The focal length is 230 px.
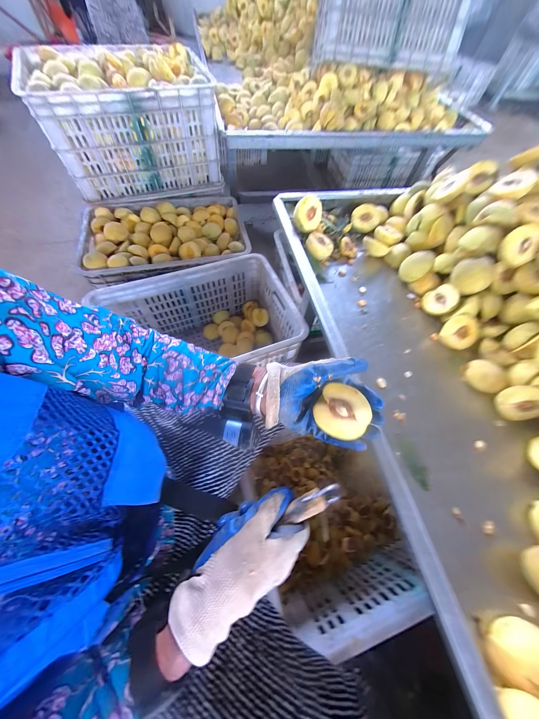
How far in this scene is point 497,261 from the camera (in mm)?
453

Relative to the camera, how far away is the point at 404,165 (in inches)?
50.77

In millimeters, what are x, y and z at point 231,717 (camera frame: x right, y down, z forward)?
(-39, 366, 236)

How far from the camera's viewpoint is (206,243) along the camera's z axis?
0.778 m

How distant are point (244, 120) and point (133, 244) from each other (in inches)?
25.78

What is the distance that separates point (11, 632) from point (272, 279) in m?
0.727

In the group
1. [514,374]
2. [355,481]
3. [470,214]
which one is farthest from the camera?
[355,481]

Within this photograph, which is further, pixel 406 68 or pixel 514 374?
pixel 406 68

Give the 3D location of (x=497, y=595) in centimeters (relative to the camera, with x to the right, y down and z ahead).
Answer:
(28.1, 29.0, 28.4)

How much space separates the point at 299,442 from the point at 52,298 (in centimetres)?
63.5

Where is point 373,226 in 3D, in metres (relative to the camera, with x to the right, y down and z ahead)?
(0.277, -0.354, 0.617)

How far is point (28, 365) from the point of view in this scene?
0.540 feet

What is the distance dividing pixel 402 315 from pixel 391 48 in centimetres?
122.4

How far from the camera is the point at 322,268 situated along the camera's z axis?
0.559 metres

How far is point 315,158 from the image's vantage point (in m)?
1.584

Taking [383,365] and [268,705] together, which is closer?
[268,705]

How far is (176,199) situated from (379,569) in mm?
1291

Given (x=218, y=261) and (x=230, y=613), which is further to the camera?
(x=218, y=261)

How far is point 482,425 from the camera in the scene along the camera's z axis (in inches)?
15.65

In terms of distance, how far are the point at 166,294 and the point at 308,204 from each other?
1.584 feet

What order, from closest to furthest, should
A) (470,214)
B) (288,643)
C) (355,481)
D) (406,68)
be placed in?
(288,643), (470,214), (355,481), (406,68)

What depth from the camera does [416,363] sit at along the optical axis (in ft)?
1.464

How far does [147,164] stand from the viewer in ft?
2.650
